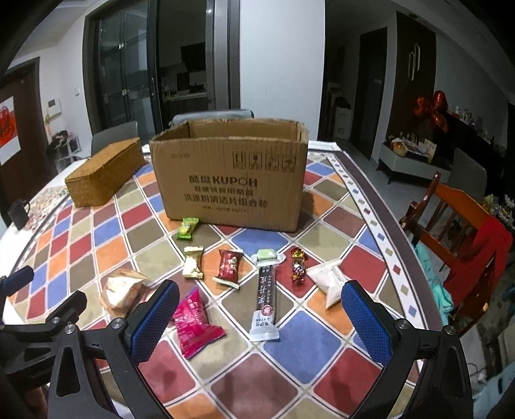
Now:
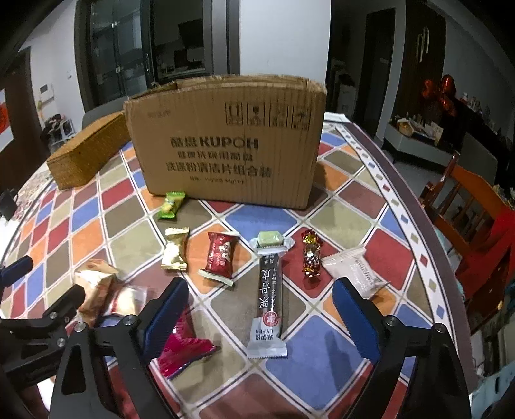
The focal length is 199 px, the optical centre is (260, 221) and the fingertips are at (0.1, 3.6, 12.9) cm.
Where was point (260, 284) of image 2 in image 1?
[259, 286]
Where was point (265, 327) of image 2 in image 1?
[262, 317]
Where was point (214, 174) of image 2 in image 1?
[223, 205]
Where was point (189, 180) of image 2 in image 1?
[202, 208]
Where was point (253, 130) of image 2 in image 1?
[253, 172]
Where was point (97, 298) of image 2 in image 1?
[128, 298]
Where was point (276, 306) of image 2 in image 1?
[271, 303]
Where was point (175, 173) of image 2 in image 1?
[191, 203]
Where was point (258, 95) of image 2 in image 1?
[257, 147]
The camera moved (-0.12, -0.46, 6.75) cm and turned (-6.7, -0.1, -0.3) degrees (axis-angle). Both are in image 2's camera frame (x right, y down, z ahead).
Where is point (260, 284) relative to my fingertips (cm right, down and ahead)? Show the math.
In image 1: (259, 286)
Lens distortion: too large to triangulate
Estimated depth ≈ 17.1 cm
Right of the camera = (x − centre x) × depth ÷ focal length = (260 − 260) × 17.1 ÷ 199 = 0.0 cm
Down from the camera = (y − centre y) × depth ÷ focal length = (284 − 221) × 17.1 ÷ 199 = 5.4 cm
From the fingertips = (right, down, depth) − fingertips = (0.0, 5.4, 17.1) − (0.1, 3.6, 12.9) = (-0.1, 1.8, 4.2) cm
Would the fingertips close on that exact spot? no
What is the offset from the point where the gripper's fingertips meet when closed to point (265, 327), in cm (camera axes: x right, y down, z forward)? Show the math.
In image 1: (262, 317)
Lens distortion: noticeable, but triangulation still works here
With the camera's turn undone = (262, 317) rotated by (6.7, 0.1, 0.3) degrees = (262, 290)
Shift in y = 290 − 327 = -37 px
Pixels from centre = 290 − 221 = 69 px
Depth = (focal length × move down − pixels from centre × move ahead) ÷ shift = (199 × (-0.46) − 69 × 6.75) ÷ (-37) = (-91.54 − 465.75) ÷ (-37) = -557.29 ÷ (-37) = 15.1 cm
Right of the camera ≈ 0.4 cm
Down from the camera ≈ 8.9 cm
From the fingertips = (right, down, depth) − fingertips = (0.4, 8.9, 15.1) − (0.1, 3.6, 12.9) = (0.3, 5.3, 2.2) cm
Would the fingertips close on that exact spot? no
